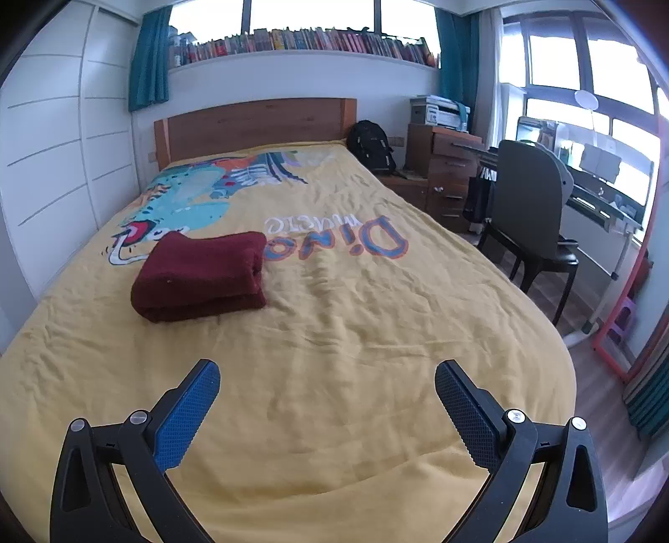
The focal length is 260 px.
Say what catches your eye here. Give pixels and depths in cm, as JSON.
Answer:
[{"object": "yellow bedspread", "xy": [356, 292], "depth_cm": 45.7}]

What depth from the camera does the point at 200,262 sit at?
407mm

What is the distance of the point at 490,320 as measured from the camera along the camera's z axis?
394 mm

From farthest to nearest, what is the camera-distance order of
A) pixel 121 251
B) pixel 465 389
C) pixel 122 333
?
1. pixel 121 251
2. pixel 122 333
3. pixel 465 389

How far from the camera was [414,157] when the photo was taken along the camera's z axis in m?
1.830

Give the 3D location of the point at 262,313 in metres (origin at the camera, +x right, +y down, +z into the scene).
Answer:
(-0.111, 0.046, 0.415)

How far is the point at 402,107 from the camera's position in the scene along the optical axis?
67.40 inches

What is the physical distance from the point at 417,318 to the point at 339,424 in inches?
8.62

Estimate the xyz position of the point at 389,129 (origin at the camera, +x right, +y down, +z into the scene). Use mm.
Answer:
(497, -1285, 1816)

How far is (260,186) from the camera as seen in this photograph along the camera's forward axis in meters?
1.104

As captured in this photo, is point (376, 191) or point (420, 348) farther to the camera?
point (376, 191)

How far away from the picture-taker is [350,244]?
606mm

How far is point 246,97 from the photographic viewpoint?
58.86 inches

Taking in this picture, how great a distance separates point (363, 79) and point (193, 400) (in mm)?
2239

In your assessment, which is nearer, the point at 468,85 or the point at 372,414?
the point at 372,414

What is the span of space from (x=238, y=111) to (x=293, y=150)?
575 millimetres

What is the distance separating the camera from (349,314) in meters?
0.412

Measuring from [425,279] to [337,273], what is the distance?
0.178 m
